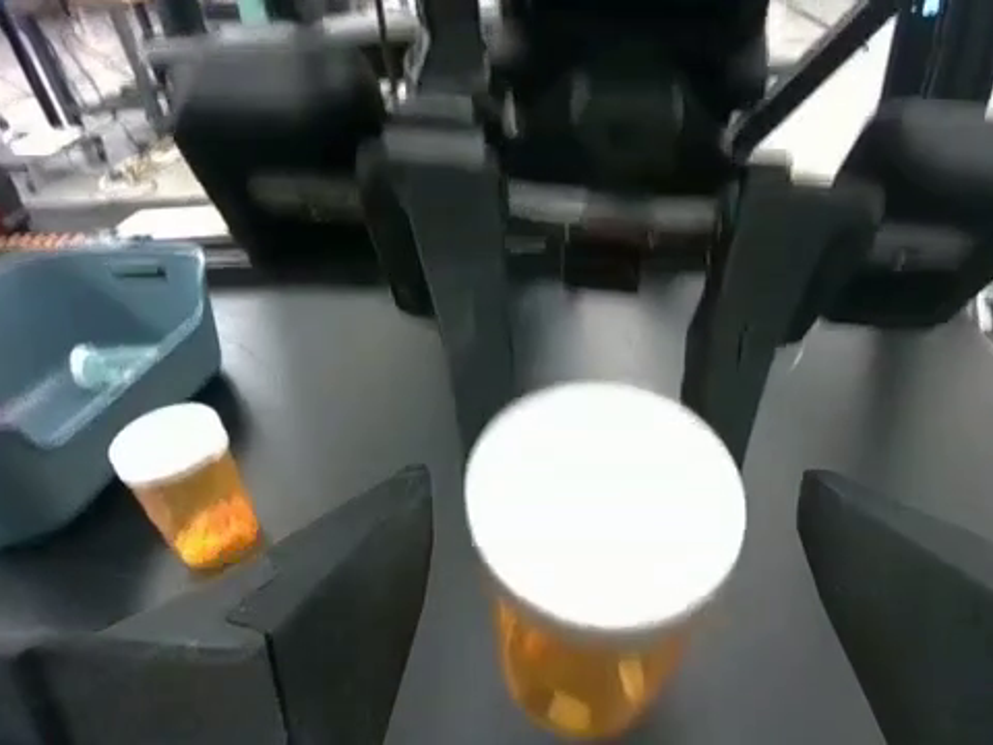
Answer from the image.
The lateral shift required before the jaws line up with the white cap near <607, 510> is 0.3 centimeters left.
